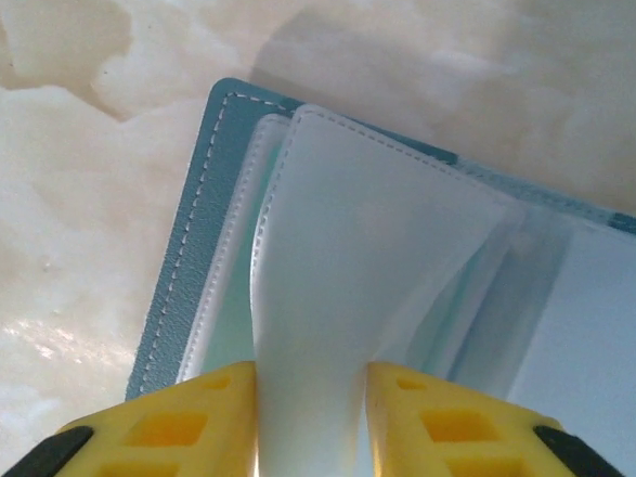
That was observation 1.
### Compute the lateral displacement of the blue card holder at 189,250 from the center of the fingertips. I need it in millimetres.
30 millimetres to the left

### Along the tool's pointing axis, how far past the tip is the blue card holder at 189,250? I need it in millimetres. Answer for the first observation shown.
21 millimetres

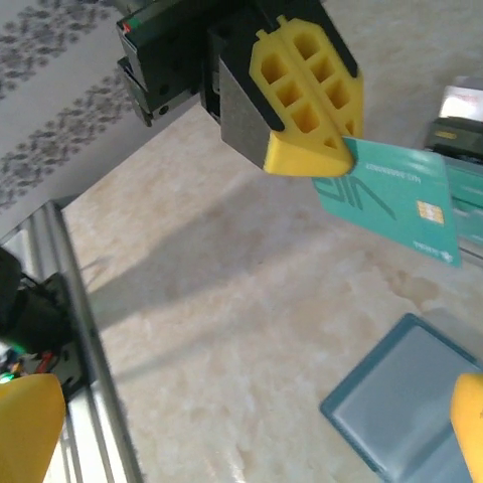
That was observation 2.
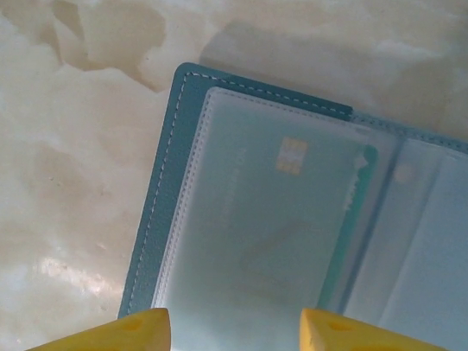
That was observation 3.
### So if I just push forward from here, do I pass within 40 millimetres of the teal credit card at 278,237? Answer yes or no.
yes

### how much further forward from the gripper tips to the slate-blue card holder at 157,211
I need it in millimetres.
33 millimetres

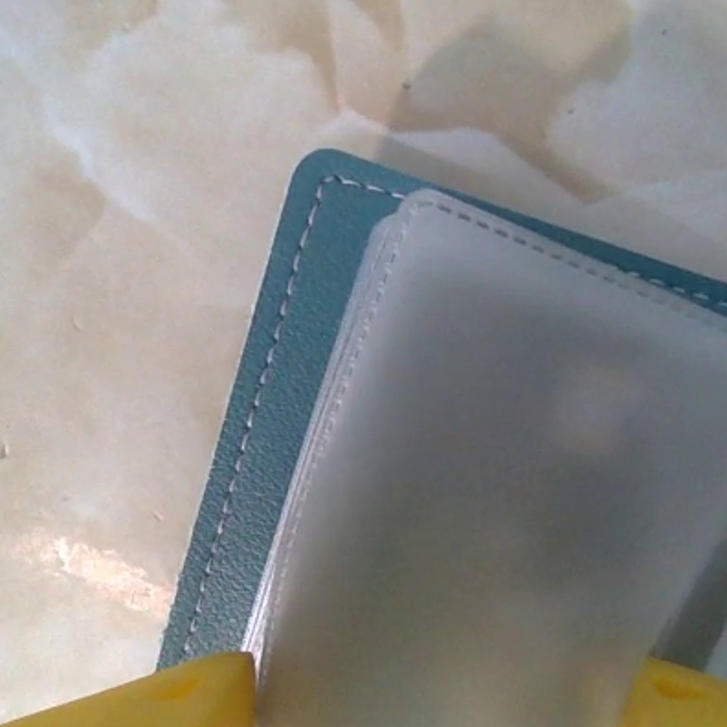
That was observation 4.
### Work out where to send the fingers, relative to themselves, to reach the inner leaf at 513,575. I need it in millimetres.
10 millimetres to the right; 21 millimetres up; 3 millimetres back

